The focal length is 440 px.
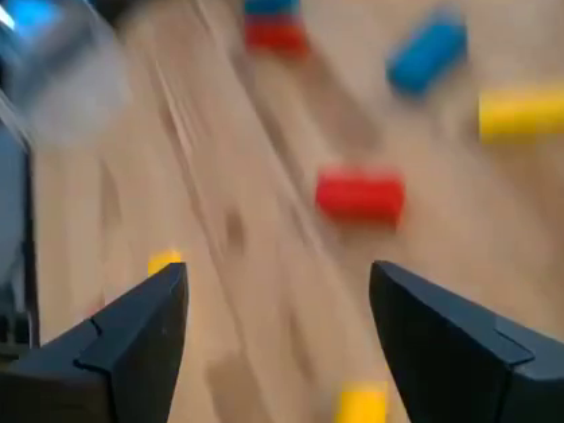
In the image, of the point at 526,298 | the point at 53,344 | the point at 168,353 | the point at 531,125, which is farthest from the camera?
the point at 531,125

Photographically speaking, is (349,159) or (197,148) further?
(197,148)

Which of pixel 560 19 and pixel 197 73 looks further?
pixel 197 73

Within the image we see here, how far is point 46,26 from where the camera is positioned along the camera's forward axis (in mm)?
619

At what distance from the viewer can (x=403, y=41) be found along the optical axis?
394 millimetres

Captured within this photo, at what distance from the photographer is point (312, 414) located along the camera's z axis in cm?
30.0

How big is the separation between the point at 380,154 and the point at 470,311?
28.8 centimetres

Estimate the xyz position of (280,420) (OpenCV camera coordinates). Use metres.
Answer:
(-0.002, 0.146, 0.306)

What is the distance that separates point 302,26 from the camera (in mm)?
458

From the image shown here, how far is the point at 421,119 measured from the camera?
35.5cm

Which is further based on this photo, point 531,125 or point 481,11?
point 481,11

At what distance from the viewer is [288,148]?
399 millimetres

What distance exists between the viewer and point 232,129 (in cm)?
44.1

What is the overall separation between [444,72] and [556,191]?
12.9 cm

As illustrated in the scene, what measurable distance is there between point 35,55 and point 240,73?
0.38 meters

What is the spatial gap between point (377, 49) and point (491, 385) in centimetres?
38.3

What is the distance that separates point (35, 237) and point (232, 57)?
1.061 feet

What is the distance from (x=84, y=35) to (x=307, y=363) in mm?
593

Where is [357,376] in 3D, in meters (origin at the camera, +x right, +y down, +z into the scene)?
(0.049, 0.110, 0.298)

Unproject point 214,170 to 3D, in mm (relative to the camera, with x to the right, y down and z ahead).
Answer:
(-67, -41, 429)

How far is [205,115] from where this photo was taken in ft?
1.54

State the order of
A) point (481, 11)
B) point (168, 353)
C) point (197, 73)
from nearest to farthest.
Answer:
point (168, 353) → point (481, 11) → point (197, 73)

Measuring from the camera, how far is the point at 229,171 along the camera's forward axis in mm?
419
